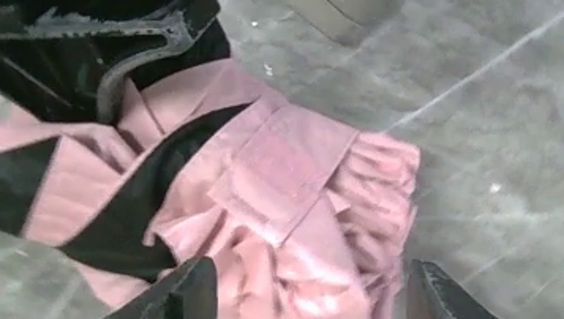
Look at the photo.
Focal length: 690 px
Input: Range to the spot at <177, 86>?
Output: approx. 247mm
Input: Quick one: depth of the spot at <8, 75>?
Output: approx. 244mm
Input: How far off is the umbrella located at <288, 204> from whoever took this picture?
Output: approx. 234mm
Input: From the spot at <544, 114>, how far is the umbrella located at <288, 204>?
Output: approx. 148mm
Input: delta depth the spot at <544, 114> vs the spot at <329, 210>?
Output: approx. 72mm
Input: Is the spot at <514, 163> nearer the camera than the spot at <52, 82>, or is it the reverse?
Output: the spot at <52, 82>
